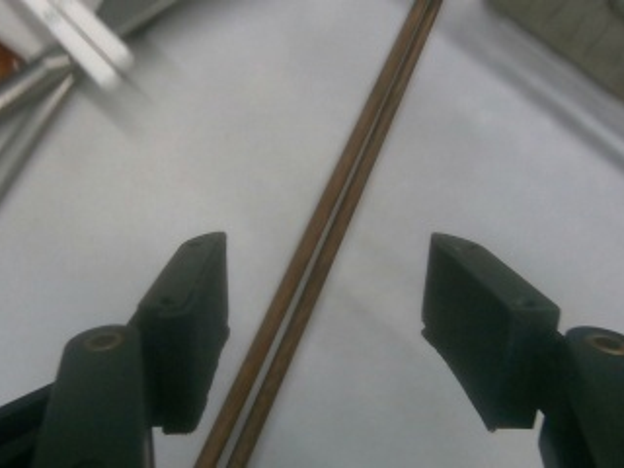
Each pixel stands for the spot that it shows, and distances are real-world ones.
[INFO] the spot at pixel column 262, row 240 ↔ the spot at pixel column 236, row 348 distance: 4.0 centimeters
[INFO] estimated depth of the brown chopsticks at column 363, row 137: 16.6 centimeters
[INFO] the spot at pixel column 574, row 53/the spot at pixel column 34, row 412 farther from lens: The spot at pixel column 574, row 53
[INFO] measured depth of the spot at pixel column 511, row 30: 17.7 centimeters
